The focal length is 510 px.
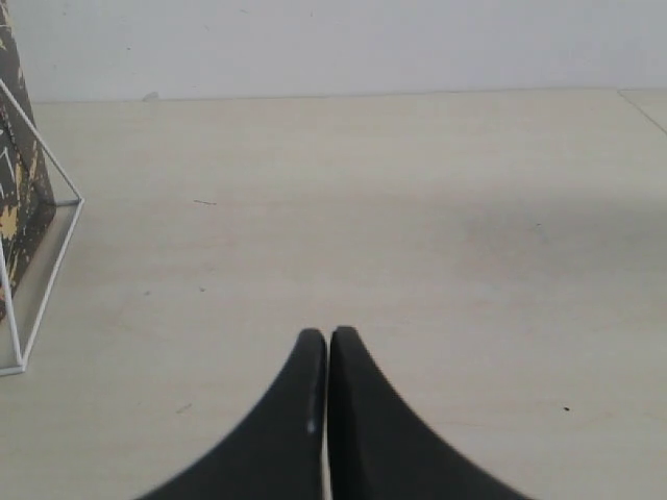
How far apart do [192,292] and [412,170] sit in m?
0.26

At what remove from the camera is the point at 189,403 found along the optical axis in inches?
12.13

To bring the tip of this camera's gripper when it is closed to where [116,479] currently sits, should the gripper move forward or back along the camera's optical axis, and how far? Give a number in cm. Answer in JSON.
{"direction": "forward", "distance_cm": 15.2}

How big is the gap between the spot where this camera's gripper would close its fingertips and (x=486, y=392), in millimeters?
228

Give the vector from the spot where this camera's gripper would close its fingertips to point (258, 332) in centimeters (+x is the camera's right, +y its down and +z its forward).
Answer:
(-4.9, 4.0, 23.1)

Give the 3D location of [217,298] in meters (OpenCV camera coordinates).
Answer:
(-0.084, 0.052, 0.377)

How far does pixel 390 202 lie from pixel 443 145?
130mm

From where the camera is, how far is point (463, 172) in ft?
1.71

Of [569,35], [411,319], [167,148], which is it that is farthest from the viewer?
[569,35]

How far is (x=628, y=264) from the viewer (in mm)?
408

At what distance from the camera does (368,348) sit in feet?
1.12

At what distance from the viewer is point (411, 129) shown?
0.60m

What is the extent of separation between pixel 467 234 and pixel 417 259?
0.06 metres

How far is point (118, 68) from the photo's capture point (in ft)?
2.11

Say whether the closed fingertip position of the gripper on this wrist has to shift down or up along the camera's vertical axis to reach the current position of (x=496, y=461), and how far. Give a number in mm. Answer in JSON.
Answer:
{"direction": "down", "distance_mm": 94}

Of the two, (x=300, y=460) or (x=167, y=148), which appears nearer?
(x=300, y=460)

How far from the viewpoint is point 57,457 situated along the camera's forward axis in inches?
11.09

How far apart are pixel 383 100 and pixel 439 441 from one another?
62.2cm

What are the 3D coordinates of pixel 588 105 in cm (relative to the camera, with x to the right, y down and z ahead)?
(31.9, -15.2, 64.5)

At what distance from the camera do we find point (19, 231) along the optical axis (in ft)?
1.26

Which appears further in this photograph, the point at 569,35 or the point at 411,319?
the point at 569,35

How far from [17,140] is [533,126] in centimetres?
51.6

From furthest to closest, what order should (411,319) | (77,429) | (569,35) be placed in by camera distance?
(569,35) → (411,319) → (77,429)

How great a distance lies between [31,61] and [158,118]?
0.17 metres

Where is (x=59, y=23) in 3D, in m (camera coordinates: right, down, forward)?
(-0.320, -0.241, 0.610)

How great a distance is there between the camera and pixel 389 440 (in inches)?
2.91

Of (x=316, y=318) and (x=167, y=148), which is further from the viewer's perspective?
(x=167, y=148)
